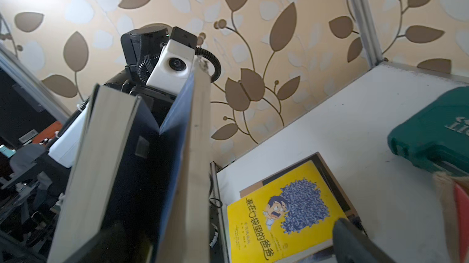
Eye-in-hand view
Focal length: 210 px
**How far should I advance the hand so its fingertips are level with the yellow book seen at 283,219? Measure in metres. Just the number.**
0.203

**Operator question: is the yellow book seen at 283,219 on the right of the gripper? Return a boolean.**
True

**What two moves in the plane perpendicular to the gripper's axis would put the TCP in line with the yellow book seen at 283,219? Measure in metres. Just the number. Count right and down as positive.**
(0.109, 0.247)

